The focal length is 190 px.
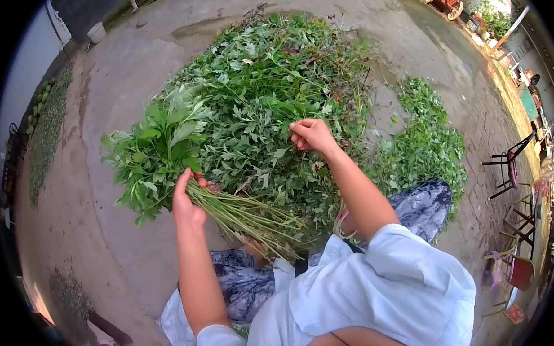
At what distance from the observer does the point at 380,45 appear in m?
1.037

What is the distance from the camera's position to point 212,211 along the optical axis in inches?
12.97

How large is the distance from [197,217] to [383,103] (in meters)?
1.082

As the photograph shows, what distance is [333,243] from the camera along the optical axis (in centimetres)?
40.2

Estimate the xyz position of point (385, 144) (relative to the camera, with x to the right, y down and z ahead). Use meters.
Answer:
(0.541, -0.141, 0.828)

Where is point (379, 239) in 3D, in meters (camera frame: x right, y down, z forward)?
(0.175, 0.117, 0.280)

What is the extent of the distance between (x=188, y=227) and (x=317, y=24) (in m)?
0.849

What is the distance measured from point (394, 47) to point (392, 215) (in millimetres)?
1465

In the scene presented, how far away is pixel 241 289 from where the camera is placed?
0.368 m

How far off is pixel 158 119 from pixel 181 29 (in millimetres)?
1462

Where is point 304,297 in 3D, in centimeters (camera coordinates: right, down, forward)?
(3.8, 18.3, 23.2)

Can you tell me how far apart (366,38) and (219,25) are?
109.7 cm

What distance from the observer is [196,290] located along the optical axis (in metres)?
0.281

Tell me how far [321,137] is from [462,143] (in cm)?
131.6

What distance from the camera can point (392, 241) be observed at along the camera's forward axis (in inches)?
9.89

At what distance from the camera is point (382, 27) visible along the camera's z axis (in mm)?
1072

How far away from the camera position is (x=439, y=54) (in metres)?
1.050

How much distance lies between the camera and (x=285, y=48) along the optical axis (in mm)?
525
